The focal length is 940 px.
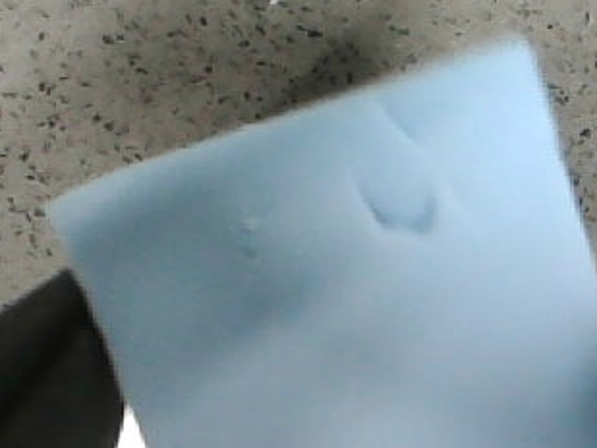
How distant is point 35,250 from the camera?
0.232 m

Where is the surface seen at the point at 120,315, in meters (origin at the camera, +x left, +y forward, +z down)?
(0.019, 0.111, 0.010)

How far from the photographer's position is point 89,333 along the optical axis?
0.356ft

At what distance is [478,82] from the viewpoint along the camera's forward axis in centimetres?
11.2

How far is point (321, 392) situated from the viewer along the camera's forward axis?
0.372 ft

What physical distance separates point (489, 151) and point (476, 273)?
0.015 metres

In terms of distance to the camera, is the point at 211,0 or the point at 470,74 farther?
the point at 211,0

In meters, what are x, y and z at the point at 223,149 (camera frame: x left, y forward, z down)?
(0.009, 0.111, -0.009)

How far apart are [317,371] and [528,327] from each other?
0.026 metres

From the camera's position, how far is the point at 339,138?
4.36 inches

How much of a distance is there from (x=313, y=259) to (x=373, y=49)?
0.419 feet

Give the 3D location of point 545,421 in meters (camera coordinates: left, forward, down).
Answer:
(-0.030, 0.115, 0.024)

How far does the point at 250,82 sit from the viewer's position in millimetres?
229

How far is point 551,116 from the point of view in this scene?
23.1 cm

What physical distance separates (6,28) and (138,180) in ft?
0.434

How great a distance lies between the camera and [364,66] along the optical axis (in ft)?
0.753

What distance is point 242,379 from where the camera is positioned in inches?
4.44

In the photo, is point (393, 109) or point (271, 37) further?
point (271, 37)

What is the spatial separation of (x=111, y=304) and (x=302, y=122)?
29 mm

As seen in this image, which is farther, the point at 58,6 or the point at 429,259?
the point at 58,6
